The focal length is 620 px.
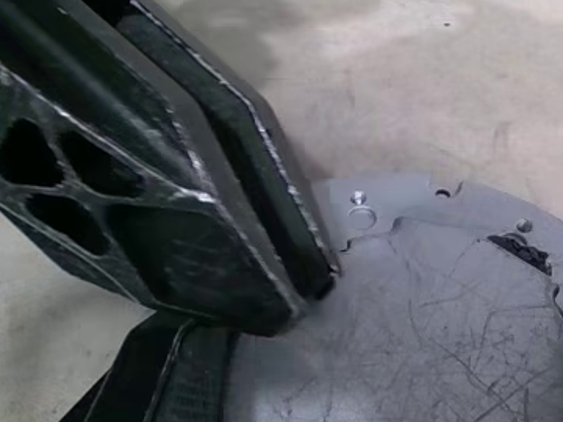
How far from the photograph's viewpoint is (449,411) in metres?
0.09

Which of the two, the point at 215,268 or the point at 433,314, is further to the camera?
the point at 433,314

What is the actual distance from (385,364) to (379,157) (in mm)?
61

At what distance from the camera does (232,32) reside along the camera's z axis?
169mm

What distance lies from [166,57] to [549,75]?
4.15 inches

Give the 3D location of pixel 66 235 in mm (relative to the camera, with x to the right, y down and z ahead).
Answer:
(-26, 3, 77)

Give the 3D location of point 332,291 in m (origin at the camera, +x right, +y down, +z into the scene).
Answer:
(0.008, 0.013, 0.101)

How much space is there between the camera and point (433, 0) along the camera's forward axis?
0.570ft

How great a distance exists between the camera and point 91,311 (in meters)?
0.12

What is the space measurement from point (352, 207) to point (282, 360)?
34 mm

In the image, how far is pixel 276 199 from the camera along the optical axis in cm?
8.8

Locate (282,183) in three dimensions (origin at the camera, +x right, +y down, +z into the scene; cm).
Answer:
(0.0, -0.4, 8.8)

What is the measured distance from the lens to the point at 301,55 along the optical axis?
163 millimetres

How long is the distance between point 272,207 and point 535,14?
0.396ft

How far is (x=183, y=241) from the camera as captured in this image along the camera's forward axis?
7.2cm

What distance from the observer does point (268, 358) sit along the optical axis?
0.310ft

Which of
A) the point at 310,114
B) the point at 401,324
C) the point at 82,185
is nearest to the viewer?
the point at 82,185

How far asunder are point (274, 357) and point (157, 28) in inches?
2.04

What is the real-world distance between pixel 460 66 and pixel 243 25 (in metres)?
0.06

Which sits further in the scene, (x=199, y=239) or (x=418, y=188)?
(x=418, y=188)

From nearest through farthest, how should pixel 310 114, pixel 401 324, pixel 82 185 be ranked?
pixel 82 185 < pixel 401 324 < pixel 310 114

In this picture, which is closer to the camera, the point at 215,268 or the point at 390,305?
the point at 215,268

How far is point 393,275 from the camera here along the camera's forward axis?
0.10 m
